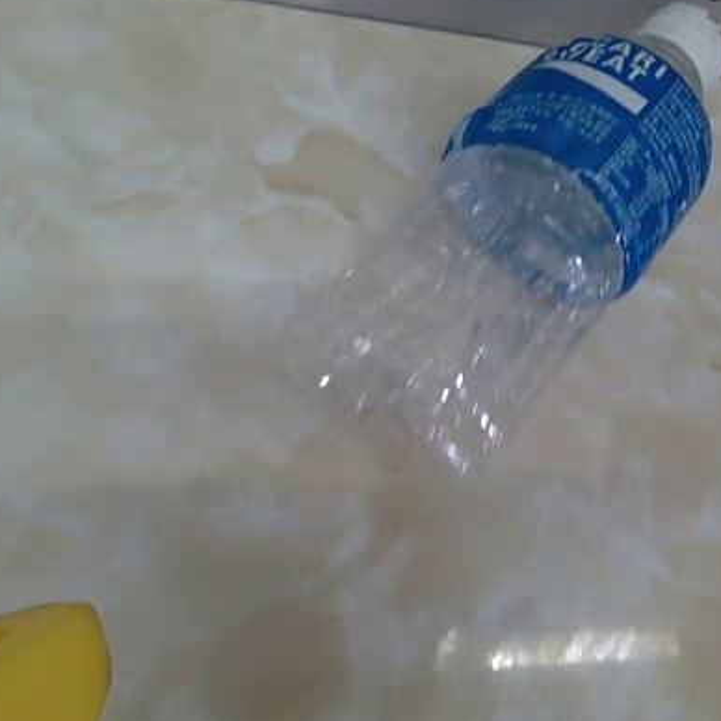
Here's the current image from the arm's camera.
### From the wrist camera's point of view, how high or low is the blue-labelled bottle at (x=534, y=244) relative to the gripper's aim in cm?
up: 1.8

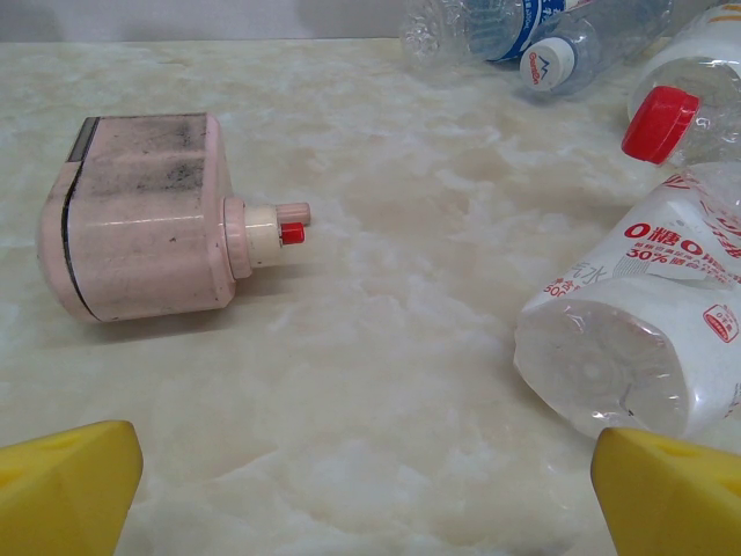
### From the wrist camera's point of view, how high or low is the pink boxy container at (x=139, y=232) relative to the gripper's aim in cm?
up: 1.9

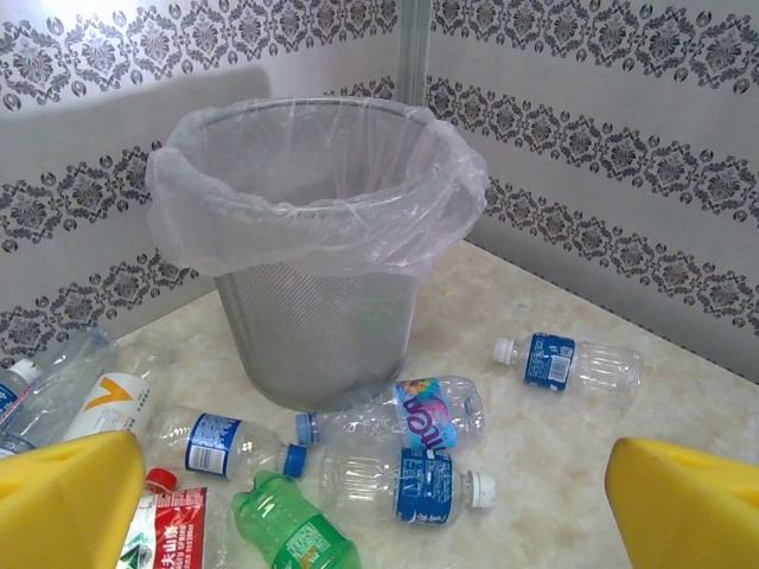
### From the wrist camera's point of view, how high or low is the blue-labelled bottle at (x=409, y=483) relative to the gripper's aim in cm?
down: 26.5

